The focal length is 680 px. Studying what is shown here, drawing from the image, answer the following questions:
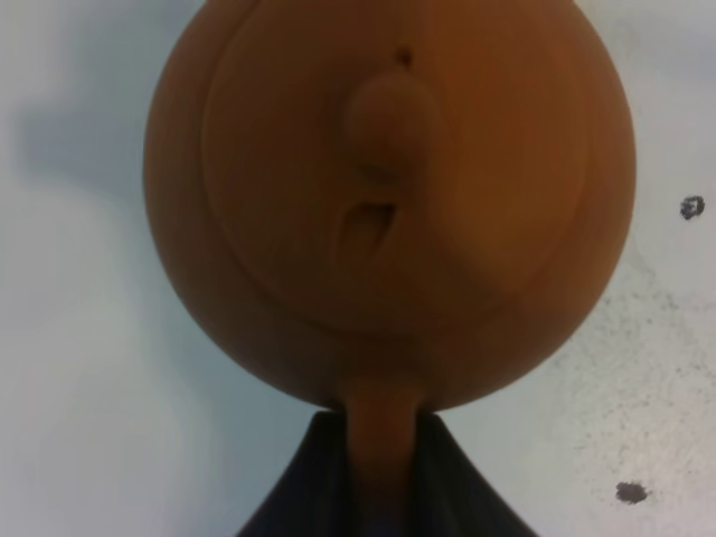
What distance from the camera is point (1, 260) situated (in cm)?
26.5

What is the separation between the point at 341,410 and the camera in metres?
0.11

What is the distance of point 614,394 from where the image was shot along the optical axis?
0.757 ft

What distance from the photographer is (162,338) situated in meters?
0.26

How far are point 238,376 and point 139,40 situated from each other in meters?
0.13

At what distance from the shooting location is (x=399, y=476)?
0.10m

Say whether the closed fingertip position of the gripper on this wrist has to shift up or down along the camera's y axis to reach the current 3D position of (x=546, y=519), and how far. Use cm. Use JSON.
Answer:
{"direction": "down", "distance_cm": 5.6}

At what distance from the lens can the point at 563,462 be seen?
0.773 feet

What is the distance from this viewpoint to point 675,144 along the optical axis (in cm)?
22.1

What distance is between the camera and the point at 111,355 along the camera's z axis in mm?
261

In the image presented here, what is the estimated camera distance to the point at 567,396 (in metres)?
0.23

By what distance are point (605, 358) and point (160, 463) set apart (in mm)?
168

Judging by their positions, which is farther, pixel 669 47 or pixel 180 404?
pixel 180 404

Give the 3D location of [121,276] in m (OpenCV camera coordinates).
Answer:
(-0.091, 0.001, 0.257)

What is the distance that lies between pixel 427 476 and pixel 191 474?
0.19 meters

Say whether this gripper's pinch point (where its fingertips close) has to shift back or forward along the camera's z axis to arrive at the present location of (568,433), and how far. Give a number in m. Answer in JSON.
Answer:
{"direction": "forward", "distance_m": 0.111}

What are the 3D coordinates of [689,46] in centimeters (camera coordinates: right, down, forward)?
(10.3, -7.2, 21.7)

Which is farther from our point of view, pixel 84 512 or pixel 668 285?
pixel 84 512

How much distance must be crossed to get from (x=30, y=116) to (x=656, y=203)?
0.741 ft

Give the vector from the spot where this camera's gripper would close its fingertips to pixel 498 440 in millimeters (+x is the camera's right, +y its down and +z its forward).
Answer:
(44, 28, 115)

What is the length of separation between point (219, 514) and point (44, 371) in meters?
0.09

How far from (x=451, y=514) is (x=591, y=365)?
0.522 ft

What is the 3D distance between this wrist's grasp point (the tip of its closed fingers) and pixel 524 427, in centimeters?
12.7

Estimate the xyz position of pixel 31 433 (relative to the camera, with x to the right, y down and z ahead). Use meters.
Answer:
(-0.130, 0.063, 0.268)
